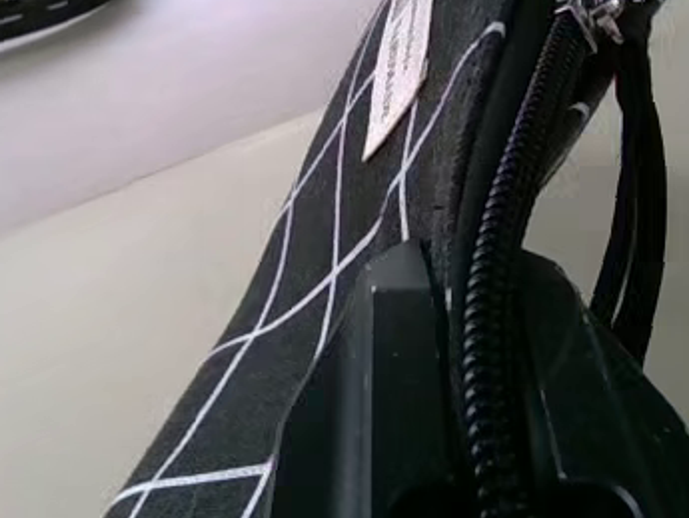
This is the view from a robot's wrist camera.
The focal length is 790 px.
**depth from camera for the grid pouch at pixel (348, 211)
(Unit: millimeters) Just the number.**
158

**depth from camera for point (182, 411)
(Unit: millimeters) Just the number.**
165

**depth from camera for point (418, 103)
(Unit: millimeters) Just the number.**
128

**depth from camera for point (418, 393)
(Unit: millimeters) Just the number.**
65

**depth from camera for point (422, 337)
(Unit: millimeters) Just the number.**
70

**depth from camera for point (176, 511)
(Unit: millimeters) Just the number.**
138

